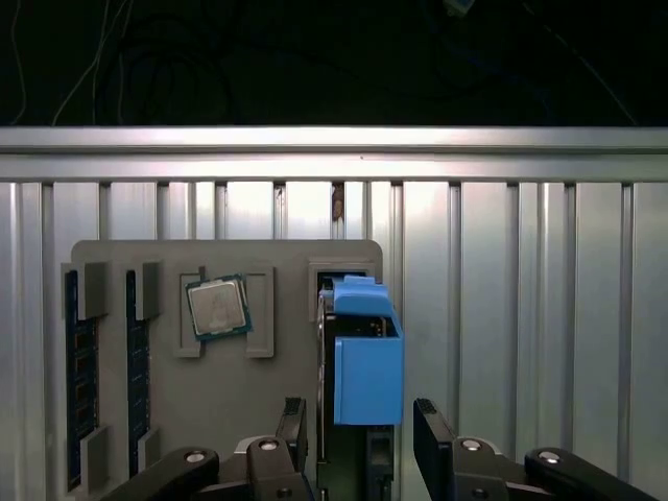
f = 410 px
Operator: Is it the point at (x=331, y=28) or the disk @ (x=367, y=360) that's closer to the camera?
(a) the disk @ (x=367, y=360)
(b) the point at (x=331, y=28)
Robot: (a) the disk @ (x=367, y=360)
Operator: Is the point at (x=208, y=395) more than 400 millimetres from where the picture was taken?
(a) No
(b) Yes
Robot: (a) No
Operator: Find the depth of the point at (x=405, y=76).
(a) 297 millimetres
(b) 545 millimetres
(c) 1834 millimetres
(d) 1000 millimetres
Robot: (d) 1000 millimetres
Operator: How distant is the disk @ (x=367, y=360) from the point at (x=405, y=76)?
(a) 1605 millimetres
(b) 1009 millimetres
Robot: (b) 1009 millimetres
